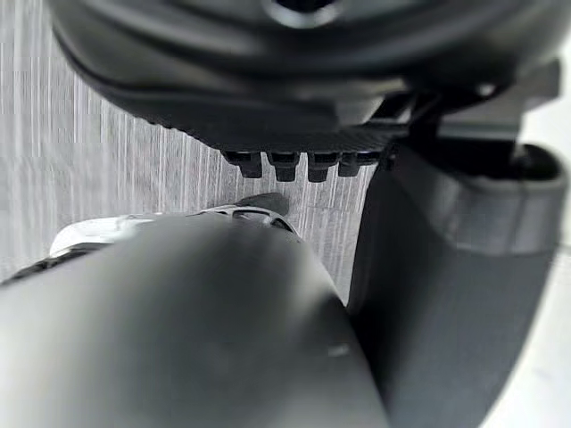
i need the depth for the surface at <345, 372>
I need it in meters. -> approx. 0.062 m
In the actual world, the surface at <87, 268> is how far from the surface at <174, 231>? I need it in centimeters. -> approx. 2.4 cm
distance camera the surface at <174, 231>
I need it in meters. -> approx. 0.082 m
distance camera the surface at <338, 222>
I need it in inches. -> approx. 24.1 in
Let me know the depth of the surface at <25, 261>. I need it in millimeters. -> approx. 550 mm
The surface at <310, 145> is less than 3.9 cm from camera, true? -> no
